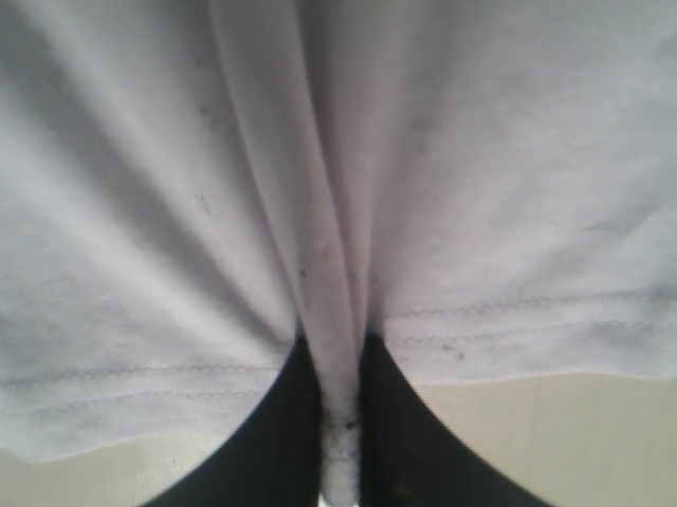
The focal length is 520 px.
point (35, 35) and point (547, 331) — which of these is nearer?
point (35, 35)

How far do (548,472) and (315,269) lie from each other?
84 millimetres

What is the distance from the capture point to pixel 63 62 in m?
0.090

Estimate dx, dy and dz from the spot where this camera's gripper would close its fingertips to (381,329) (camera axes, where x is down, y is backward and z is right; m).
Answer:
(-0.010, 0.000, 0.011)

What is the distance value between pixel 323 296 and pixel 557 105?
59 mm

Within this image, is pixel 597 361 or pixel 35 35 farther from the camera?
pixel 597 361

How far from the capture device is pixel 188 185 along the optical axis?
0.102 m

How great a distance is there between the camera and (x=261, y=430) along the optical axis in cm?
7.9

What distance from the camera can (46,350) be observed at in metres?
0.117

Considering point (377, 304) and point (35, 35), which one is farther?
point (377, 304)

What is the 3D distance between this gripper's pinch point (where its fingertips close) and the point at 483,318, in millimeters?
37

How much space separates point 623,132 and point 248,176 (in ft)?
0.241

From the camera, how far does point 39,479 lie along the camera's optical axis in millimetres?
131

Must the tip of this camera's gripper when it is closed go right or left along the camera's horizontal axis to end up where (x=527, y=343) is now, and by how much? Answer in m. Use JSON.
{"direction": "right", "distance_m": 0.045}

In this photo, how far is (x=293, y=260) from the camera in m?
0.106

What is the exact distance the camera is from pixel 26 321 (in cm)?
11.3

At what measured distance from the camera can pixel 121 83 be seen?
93mm

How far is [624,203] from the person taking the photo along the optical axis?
0.109 metres

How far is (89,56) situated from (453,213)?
7.3 cm

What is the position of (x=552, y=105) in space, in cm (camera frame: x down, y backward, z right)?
(-2.4, -9.9, 4.1)

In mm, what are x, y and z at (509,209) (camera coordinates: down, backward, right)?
(-5, -108, 36)

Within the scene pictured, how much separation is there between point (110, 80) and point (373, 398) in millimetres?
72

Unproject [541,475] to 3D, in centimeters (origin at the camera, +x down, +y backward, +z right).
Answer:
(6.2, -13.4, 5.2)

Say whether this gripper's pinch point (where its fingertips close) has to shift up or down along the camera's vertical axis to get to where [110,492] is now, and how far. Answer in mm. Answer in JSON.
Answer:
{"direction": "down", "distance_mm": 34}
